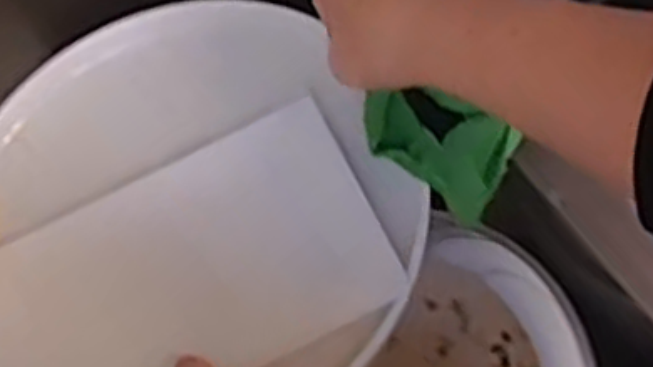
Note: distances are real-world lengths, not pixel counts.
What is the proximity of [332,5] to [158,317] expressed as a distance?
18.5 centimetres

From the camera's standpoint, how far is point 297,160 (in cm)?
55.2

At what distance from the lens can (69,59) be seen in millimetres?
594

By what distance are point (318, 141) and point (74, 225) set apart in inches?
5.80

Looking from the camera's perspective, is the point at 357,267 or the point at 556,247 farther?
the point at 556,247

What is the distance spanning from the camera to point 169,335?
525 mm

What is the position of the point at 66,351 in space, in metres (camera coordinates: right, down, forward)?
(-0.134, 0.087, 0.527)

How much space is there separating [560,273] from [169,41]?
0.274 metres

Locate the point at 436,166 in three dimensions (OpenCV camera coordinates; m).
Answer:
(0.058, -0.009, 0.527)

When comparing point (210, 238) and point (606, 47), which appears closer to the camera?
point (606, 47)

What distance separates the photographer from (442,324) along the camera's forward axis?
62.3cm

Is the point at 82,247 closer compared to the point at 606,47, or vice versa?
the point at 606,47

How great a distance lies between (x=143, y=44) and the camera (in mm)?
598

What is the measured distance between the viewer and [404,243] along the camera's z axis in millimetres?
517

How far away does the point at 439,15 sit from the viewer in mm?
442

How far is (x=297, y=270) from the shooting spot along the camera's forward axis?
0.527 m

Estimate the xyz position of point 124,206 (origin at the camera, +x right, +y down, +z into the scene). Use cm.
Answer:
(-11.3, 1.3, 57.6)

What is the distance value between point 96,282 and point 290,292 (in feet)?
0.361

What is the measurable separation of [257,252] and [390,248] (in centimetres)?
7.6

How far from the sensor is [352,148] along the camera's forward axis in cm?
54.9

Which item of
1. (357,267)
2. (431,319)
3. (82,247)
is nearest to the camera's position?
(357,267)

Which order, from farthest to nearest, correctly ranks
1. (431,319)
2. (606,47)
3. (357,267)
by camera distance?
1. (431,319)
2. (357,267)
3. (606,47)
